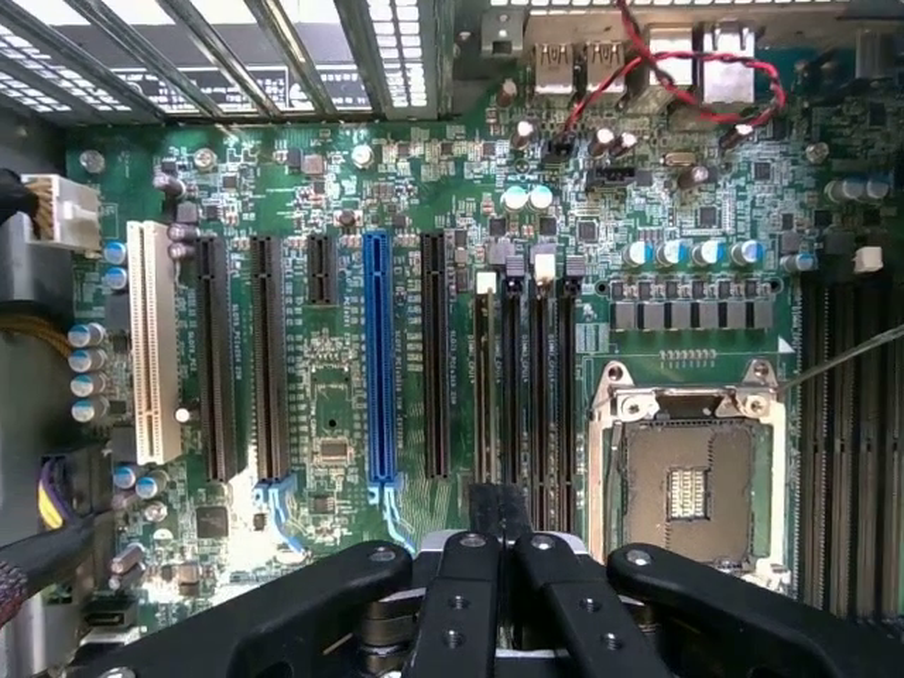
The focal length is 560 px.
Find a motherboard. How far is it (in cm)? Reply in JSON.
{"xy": [339, 410], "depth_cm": 21.3}
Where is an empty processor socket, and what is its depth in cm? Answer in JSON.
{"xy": [687, 488], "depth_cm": 21.3}
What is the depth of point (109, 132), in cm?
20.6
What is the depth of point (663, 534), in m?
0.214
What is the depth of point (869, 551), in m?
0.216
